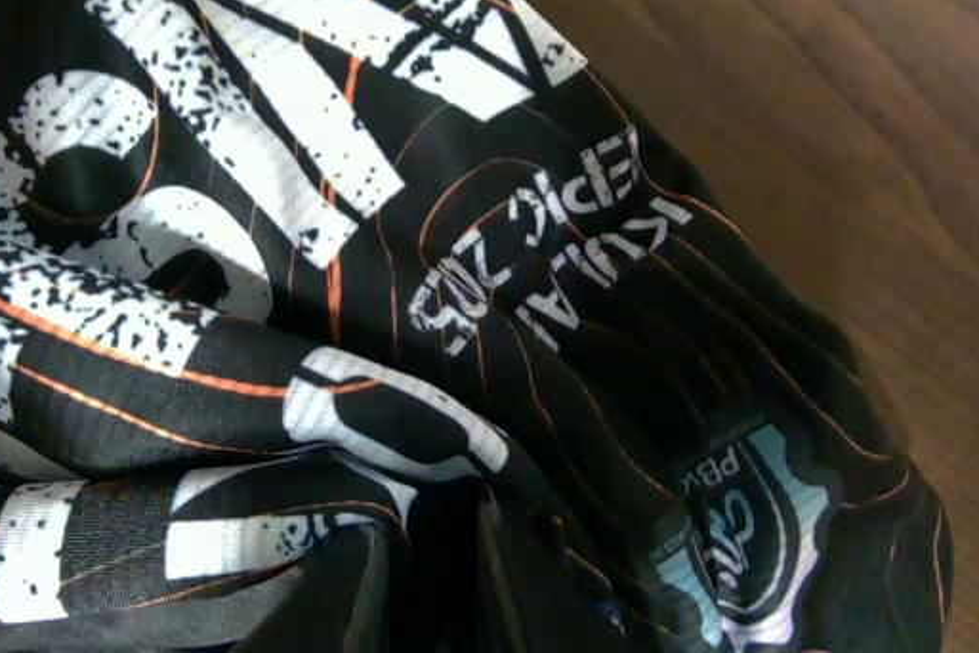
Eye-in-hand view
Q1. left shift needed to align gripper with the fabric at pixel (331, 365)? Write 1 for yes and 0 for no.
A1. 1

